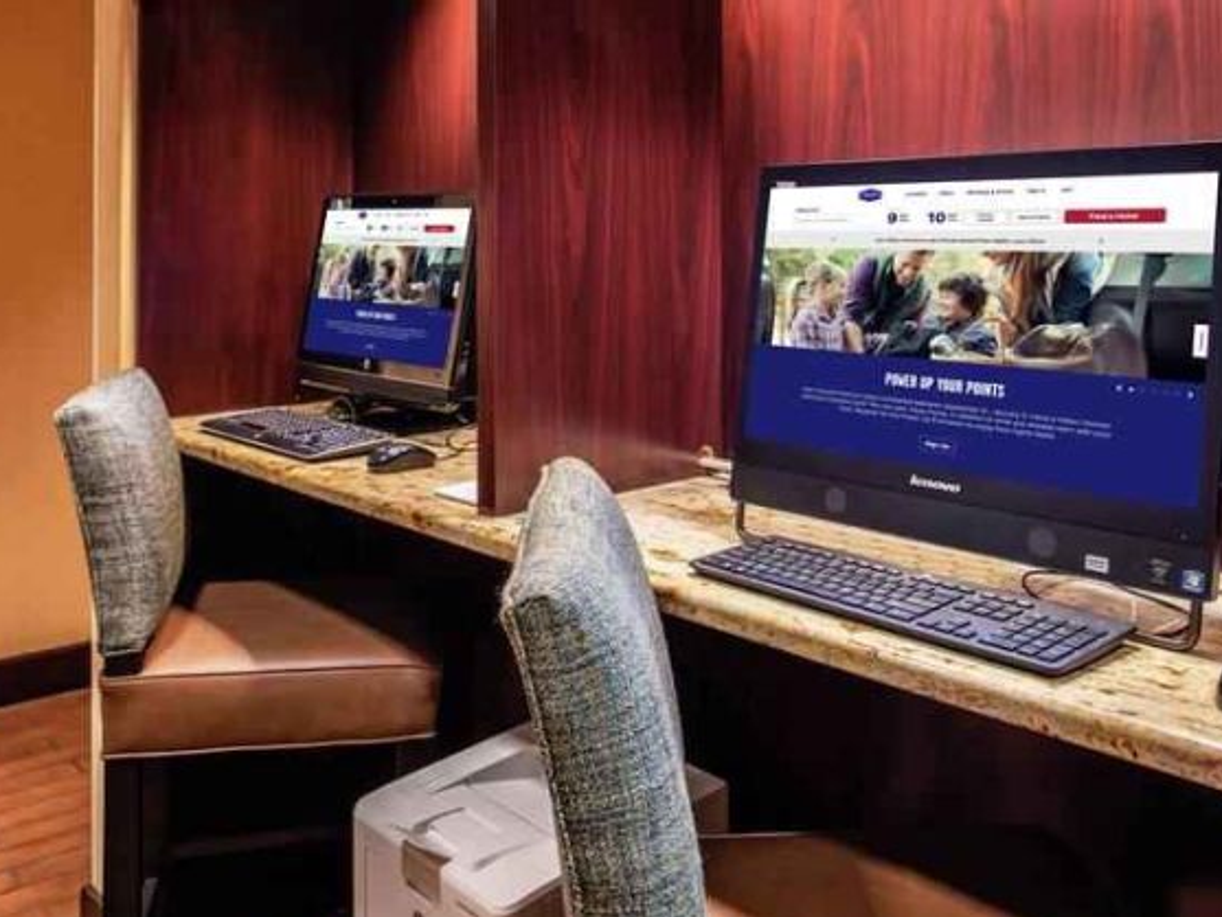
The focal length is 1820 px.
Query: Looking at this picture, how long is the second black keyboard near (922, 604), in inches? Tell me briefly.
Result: Taking its longest dimension, the second black keyboard near (922, 604) measures about 16.4in.
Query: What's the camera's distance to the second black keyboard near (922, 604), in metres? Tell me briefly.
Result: The estimated depth of the second black keyboard near (922, 604) from the camera is 1.792m.
